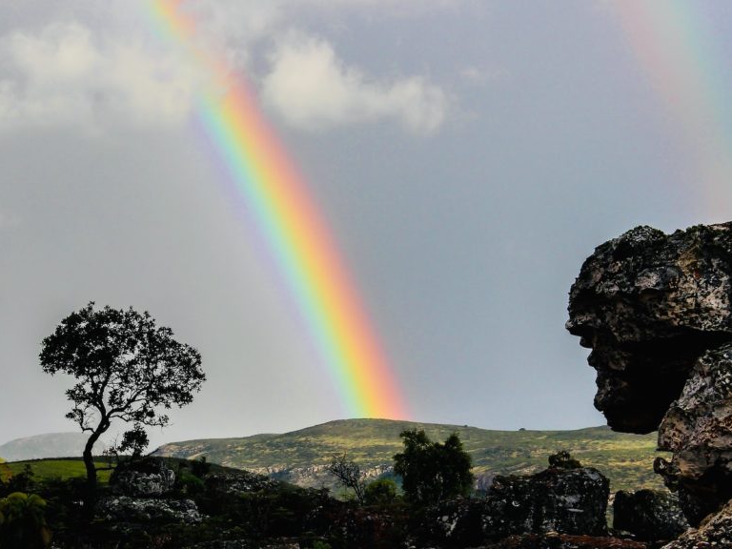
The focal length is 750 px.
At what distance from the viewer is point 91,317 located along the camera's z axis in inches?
2403

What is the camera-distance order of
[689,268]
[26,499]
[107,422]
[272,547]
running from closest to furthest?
[26,499], [689,268], [272,547], [107,422]

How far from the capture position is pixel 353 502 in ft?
185

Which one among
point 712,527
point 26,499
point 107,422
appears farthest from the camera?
point 107,422

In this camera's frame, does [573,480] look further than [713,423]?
Yes

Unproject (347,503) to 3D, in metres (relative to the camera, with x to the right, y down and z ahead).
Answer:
(-1.35, 16.42, 53.67)

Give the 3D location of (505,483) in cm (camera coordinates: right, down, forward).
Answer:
(773, 1160, 4176)

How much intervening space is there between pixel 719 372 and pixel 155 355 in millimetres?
48762

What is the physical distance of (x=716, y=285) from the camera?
24882 millimetres

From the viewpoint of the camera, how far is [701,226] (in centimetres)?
2623

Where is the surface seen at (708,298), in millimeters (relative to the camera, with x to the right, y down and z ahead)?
(11206, 796, 24813)

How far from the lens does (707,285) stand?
82.0 ft

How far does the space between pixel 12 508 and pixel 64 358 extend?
5411cm

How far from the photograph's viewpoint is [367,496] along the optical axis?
7421 cm

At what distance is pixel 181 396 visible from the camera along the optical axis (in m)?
63.4

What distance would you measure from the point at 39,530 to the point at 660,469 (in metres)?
20.3

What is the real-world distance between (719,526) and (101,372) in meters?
50.7

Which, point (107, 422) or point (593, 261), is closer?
point (593, 261)

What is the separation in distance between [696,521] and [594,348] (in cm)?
714

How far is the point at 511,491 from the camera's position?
135 ft

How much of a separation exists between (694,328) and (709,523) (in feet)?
20.6

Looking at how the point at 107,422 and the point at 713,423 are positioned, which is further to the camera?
the point at 107,422

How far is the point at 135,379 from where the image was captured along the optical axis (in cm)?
6180
